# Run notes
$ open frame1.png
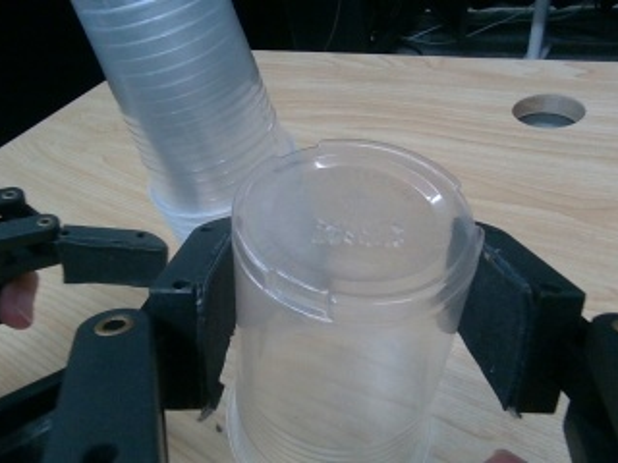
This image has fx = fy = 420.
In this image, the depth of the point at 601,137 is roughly 11.5 in.
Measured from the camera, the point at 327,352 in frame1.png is 3.1 in away.
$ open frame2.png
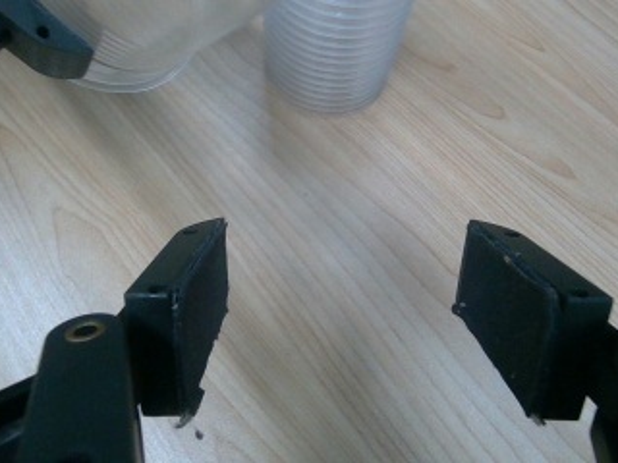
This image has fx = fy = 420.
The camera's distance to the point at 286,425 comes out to 6.7 in.
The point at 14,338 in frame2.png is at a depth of 6.8 in.
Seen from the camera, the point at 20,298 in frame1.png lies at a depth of 6.3 in.
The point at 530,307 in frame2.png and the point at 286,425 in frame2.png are 4.9 in apart.
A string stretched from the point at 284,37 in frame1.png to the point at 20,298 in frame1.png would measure 61.4 in.
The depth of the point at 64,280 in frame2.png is 7.2 in.
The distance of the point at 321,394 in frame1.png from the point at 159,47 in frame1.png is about 4.6 in.
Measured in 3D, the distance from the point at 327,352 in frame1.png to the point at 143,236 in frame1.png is 4.5 in.
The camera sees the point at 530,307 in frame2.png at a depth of 3.0 in.
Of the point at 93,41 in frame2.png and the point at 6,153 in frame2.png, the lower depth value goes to the point at 93,41 in frame2.png.
